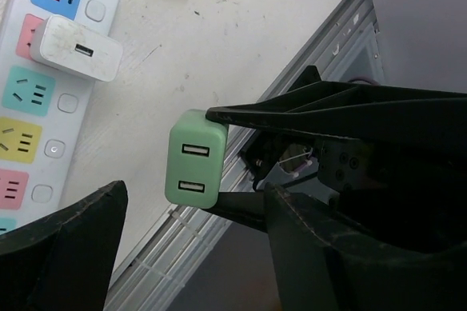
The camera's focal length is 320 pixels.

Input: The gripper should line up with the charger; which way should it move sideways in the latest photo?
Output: left
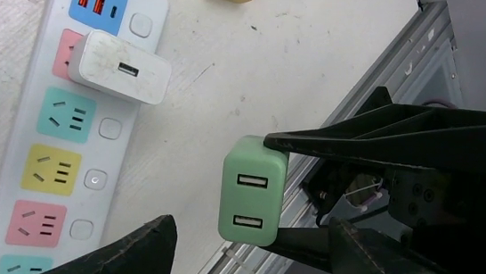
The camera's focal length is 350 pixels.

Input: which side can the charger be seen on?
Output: left
